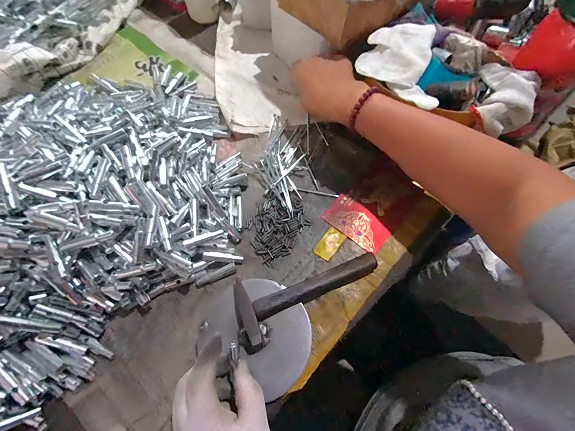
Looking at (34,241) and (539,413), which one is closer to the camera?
(539,413)

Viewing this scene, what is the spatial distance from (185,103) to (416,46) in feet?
1.16

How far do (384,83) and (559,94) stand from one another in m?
1.23

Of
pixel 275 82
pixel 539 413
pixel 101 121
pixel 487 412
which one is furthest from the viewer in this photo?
pixel 275 82

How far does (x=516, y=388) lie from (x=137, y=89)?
2.047ft

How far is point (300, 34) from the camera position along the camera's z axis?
0.49 meters

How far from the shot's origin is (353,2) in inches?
13.47

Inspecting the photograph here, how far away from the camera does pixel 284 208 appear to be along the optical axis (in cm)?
38.7

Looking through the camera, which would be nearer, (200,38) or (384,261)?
(384,261)

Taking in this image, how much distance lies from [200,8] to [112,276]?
519 millimetres

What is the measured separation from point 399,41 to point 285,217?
0.911ft

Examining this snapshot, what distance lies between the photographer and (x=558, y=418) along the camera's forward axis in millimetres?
198

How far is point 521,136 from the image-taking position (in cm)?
111.4

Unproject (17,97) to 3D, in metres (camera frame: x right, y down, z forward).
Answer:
(-0.416, -0.182, 0.429)

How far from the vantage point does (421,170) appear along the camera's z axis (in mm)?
332

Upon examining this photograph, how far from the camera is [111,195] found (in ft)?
1.10

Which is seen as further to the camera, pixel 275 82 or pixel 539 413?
pixel 275 82

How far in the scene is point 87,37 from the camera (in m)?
0.52

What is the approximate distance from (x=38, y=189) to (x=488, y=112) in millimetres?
517

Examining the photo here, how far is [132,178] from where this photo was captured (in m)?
0.34

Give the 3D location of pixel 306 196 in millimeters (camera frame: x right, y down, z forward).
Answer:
(27, -28, 404)

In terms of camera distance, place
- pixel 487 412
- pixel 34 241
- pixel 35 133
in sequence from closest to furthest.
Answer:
1. pixel 487 412
2. pixel 34 241
3. pixel 35 133

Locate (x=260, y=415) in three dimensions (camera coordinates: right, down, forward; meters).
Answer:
(-0.025, 0.186, 0.259)
